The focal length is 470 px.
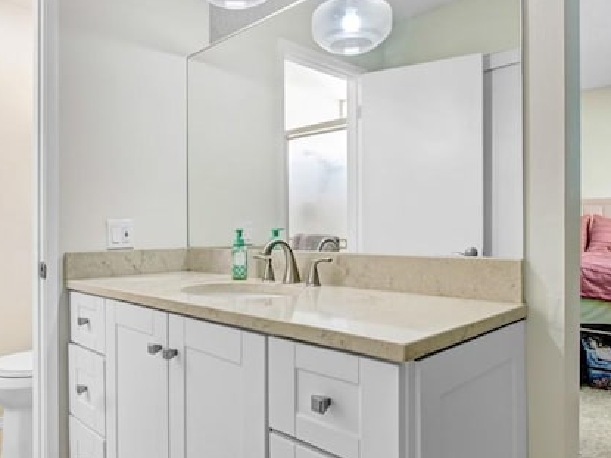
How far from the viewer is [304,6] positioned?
188 cm

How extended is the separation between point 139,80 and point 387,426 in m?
1.75

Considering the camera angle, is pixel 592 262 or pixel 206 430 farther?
pixel 592 262

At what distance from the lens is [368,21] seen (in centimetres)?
167

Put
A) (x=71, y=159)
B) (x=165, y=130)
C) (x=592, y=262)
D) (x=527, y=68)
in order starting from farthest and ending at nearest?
(x=592, y=262), (x=165, y=130), (x=71, y=159), (x=527, y=68)

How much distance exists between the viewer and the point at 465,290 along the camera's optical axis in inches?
51.5

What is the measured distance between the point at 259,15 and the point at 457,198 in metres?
1.29

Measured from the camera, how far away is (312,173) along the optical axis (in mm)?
1883

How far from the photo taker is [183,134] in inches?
85.4

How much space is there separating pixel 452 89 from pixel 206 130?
1.14 m

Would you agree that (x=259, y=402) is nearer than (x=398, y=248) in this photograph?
Yes

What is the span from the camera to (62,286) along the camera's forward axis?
1.73m

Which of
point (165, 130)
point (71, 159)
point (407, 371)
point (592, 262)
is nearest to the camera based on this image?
point (407, 371)

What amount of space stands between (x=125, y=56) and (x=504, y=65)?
1449mm

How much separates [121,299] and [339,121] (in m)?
0.99

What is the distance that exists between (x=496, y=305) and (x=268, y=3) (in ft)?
5.29

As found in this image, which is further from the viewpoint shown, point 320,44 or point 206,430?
point 320,44

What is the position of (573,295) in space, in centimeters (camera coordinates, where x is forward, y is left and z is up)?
(119, -63, -16)

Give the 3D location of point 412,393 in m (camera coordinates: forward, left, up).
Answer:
(0.83, -0.18, -0.28)

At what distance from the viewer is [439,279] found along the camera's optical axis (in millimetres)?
1371

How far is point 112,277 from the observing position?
1831mm

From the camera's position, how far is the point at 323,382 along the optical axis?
0.93 metres

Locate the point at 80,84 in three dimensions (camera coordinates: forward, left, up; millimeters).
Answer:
(1782, 877, 561)
